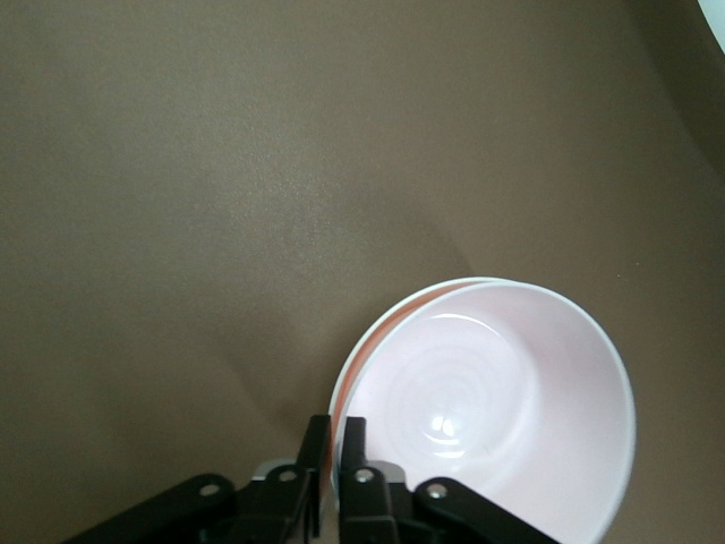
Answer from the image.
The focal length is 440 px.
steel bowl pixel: Not in view
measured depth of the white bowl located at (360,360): 16.5 centimetres
